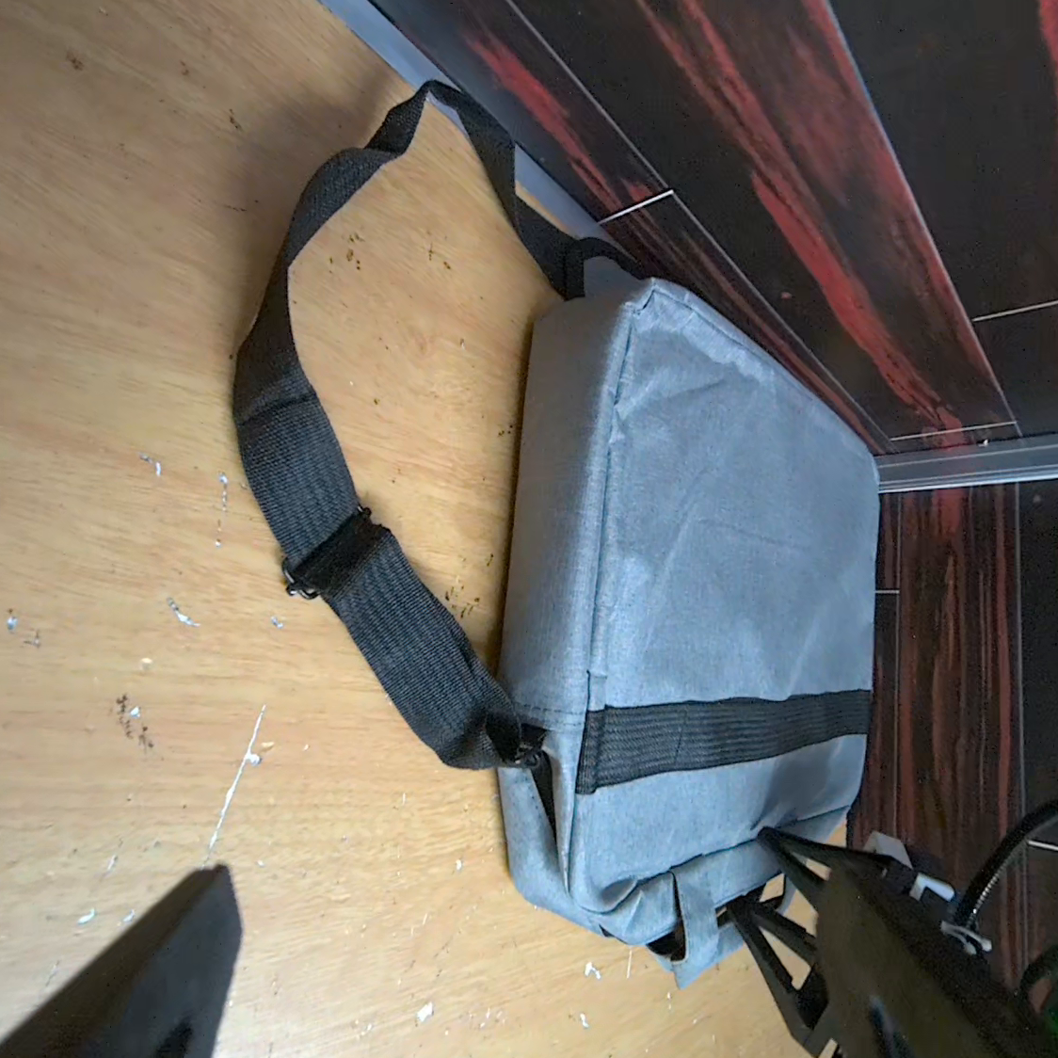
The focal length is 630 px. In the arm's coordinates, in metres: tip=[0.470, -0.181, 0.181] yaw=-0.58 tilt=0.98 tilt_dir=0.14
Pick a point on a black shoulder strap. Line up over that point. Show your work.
Black shoulder strap: pixel (346, 564)
Going straight down, the gripper lands at: (126, 743)
Error right in the picture ≈ 0.070 m
Error up in the picture ≈ 0.057 m
Picture right, in the arm's axes = (cos(yaw), sin(yaw)) = (cos(-0.58), sin(-0.58)) = (0.836, -0.548)
Picture up, in the arm's axes = (-sin(yaw), cos(yaw)) = (0.548, 0.836)
Move = error right × picture right + error up × picture up = 0.070 × (0.836, -0.548) + 0.057 × (0.548, 0.836) = (0.090, 0.009) m
Goal = tip + move = (0.470, -0.181) + (0.090, 0.009) = (0.560, -0.172) m
Length of the move = √(0.090² + 0.009²) = 0.090 m
Already lined up (within 0.02 m)? 0.090 ≥ 0.02, so no
